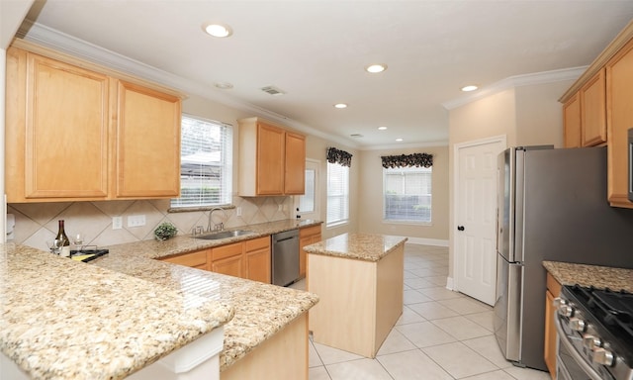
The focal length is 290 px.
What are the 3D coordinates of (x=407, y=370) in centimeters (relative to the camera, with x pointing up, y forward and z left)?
(-139, 224, -71)

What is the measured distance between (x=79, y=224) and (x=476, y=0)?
10.9ft

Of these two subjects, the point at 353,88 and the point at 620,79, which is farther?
the point at 353,88

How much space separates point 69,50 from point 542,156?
12.3ft

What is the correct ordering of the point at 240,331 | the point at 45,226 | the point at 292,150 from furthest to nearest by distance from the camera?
1. the point at 292,150
2. the point at 45,226
3. the point at 240,331

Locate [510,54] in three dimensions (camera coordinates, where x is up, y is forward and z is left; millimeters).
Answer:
(1177, 2523, -1694)

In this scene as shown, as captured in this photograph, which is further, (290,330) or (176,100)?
(176,100)

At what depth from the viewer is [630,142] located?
1595 mm

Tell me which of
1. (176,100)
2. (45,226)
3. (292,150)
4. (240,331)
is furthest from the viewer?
(292,150)

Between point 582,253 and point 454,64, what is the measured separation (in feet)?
6.08

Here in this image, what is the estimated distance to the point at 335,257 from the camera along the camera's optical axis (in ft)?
8.13

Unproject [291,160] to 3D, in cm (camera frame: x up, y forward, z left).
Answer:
(45, 443, 39)

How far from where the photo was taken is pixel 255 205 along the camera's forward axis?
423cm

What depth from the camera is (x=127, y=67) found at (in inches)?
105

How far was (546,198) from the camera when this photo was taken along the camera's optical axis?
2111 mm

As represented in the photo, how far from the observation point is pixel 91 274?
3.19ft

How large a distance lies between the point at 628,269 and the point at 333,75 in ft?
9.12

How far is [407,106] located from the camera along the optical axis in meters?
4.09

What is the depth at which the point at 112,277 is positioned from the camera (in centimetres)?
93

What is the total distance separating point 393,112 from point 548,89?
1.89 m

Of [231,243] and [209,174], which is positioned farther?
[209,174]

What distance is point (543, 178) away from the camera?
83.6 inches

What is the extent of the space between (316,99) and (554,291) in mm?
3086
